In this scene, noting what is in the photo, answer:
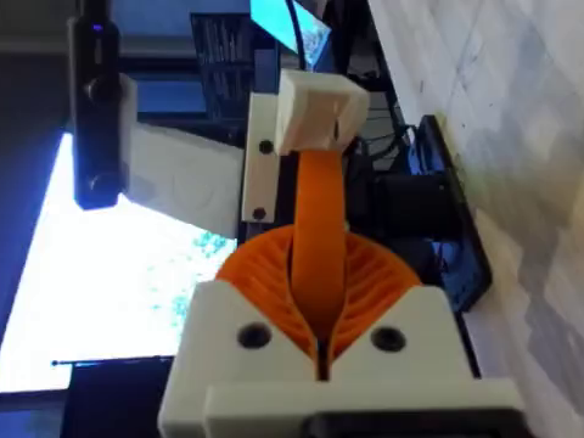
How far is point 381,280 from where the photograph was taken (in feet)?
0.452

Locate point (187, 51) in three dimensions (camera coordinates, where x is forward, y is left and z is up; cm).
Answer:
(291.5, 67.7, 109.4)

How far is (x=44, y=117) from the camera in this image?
110.05 inches

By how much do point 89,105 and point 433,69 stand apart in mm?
330

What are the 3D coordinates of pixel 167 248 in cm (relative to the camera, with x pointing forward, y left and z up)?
(269.5, 74.3, -17.8)

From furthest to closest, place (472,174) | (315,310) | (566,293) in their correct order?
(472,174)
(566,293)
(315,310)

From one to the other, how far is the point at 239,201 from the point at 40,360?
2.392 m

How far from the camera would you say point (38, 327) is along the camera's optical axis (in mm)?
2303

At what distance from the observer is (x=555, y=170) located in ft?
0.887

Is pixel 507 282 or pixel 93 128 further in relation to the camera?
pixel 507 282

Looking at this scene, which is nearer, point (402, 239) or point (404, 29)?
point (402, 239)

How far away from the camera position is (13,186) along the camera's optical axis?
8.467 ft

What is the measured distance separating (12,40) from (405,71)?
3044 millimetres

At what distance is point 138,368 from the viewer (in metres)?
1.841

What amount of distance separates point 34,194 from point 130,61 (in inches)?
40.85

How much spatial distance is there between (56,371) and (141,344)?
1.310ft

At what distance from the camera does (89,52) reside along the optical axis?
0.278 metres

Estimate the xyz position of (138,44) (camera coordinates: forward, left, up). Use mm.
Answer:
(2869, 983, 1120)

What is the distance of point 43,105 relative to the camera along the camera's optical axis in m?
2.823

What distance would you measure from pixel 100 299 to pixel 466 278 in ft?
7.939

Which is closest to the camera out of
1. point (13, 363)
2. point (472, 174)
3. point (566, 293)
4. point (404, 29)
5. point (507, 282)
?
point (566, 293)

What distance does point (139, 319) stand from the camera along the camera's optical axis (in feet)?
8.051

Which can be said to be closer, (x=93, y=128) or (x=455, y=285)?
(x=93, y=128)
